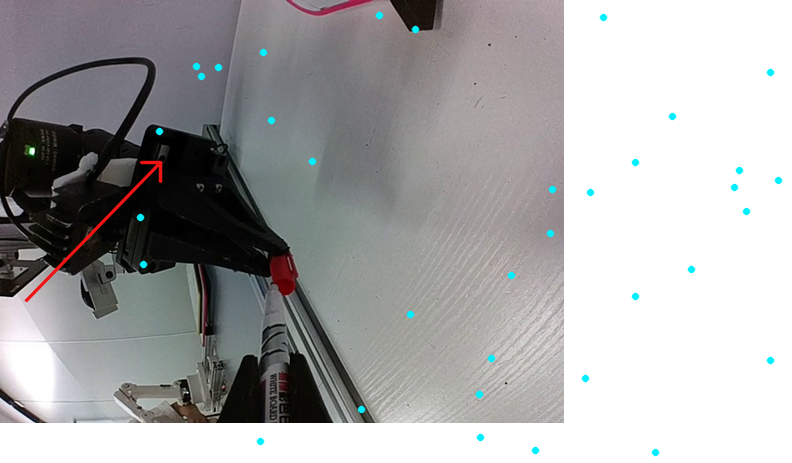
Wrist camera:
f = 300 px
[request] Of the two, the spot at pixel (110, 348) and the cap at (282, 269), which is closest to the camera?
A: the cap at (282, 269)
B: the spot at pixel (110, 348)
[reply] A: the cap at (282, 269)
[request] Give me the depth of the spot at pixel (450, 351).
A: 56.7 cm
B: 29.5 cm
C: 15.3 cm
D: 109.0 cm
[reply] C: 15.3 cm
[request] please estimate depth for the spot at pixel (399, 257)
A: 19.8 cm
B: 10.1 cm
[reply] A: 19.8 cm
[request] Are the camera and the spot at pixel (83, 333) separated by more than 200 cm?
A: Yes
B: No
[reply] B: No
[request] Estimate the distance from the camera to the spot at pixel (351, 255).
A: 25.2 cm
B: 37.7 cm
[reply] A: 25.2 cm
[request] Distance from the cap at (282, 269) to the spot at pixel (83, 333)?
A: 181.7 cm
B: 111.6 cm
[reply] A: 181.7 cm
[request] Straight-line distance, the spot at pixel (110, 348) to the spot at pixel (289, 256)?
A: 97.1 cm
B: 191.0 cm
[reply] B: 191.0 cm
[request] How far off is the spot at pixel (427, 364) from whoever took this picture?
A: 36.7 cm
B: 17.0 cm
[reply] B: 17.0 cm
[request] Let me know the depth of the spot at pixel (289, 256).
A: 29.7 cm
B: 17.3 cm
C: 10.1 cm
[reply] B: 17.3 cm
